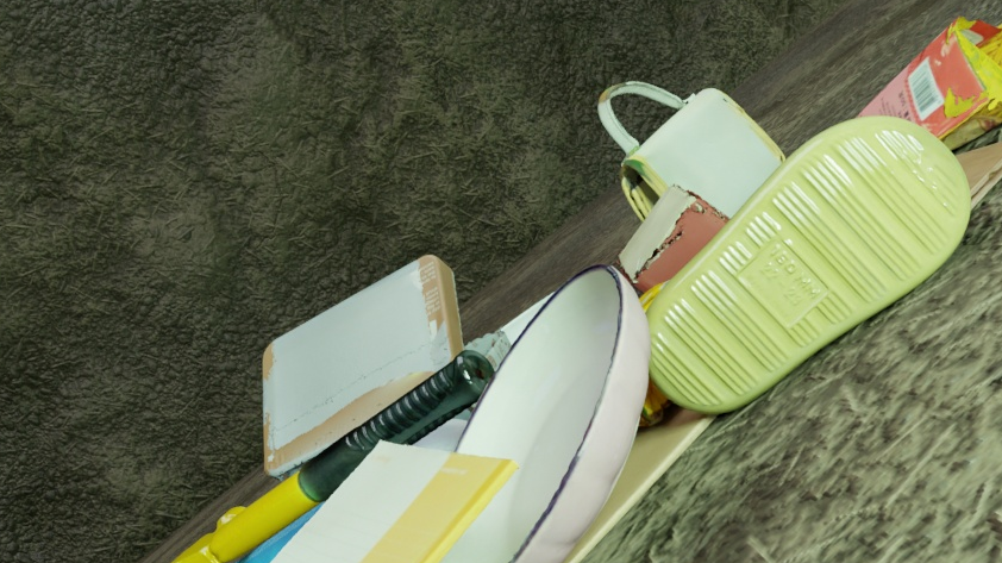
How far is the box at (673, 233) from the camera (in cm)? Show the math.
Edge pixels: (705, 200), (630, 282)
Real size: about 8.8 cm
Apparent size = sqrt((705 - 630)^2 + (282 - 200)^2) = 111 px
Focal length: about 1090 px
Distance = focal length * real size / apparent size = 1090 * 8.8 / 111 = 86.4 cm
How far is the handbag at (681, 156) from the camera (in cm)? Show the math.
Edge pixels: (620, 148), (780, 149)
Real size: about 15.3 cm
Apparent size = sqrt((780 - 620)^2 + (149 - 148)^2) = 160 px
Distance = focal length * real size / apparent size = 1090 * 15.3 / 160 = 104.2 cm
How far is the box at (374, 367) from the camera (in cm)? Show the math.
Edge pixels: (263, 420), (457, 293)
Real size: about 18.2 cm
Apparent size = sqrt((457 - 263)^2 + (420 - 293)^2) = 232 px
Distance = focal length * real size / apparent size = 1090 * 18.2 / 232 = 85.5 cm
